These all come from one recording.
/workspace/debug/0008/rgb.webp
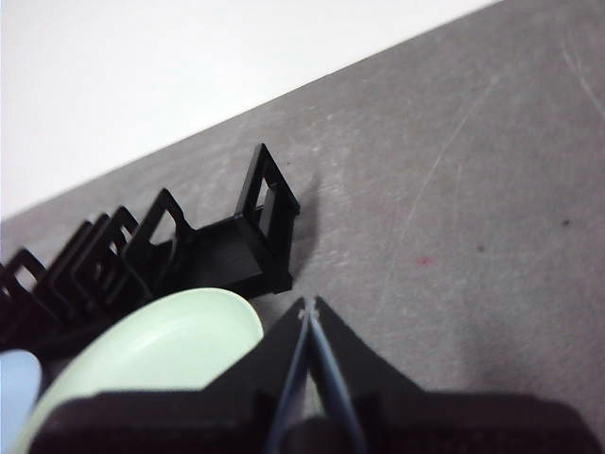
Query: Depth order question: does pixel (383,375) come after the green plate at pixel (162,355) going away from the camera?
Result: No
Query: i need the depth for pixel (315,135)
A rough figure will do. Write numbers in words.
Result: Five hundred fifty-eight millimetres
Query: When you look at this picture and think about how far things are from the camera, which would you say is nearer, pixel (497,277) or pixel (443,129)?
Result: Pixel (497,277)
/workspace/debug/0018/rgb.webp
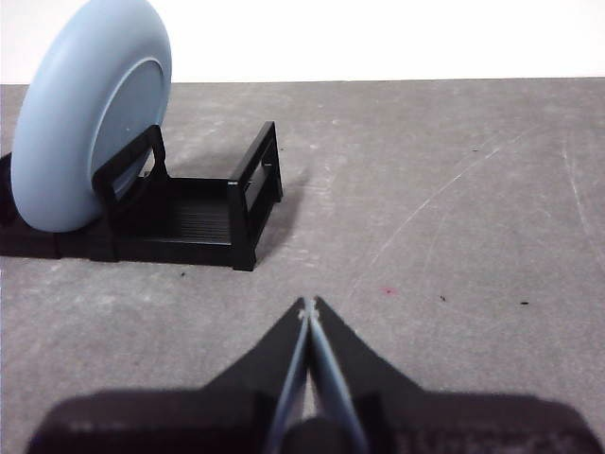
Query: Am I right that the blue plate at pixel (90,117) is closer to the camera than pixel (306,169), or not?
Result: Yes
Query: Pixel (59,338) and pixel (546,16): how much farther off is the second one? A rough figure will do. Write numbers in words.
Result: Three hundred seventy-three millimetres
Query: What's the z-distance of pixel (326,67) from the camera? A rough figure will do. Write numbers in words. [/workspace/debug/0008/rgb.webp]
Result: Seven hundred forty-four millimetres
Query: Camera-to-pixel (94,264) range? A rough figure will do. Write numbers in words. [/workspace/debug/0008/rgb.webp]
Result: Three hundred seventy-one millimetres
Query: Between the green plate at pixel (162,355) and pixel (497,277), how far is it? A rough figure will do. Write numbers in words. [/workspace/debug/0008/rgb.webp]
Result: Two hundred thirty-two millimetres
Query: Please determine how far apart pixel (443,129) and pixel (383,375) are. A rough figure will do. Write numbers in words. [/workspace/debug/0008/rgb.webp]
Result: Three hundred eighty-five millimetres
